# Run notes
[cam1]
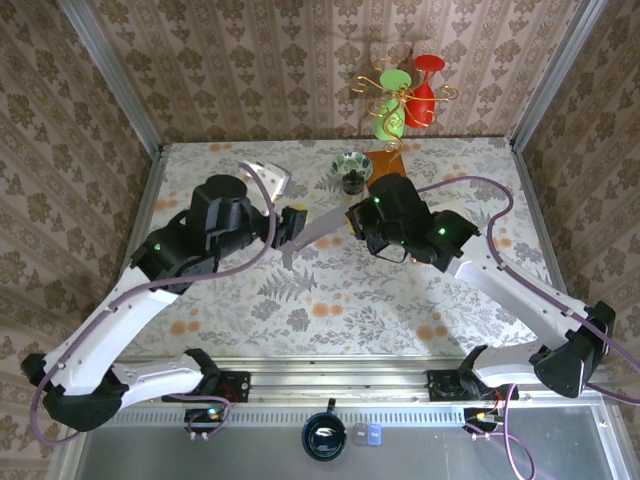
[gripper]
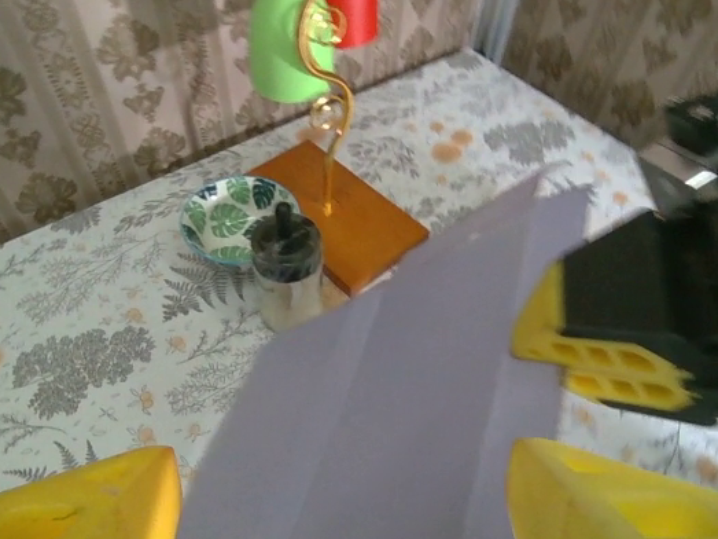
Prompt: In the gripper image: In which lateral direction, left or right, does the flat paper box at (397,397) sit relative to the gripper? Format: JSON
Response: {"estimate": "right"}

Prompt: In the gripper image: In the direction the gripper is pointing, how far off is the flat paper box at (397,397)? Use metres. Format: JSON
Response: {"estimate_m": 0.125}

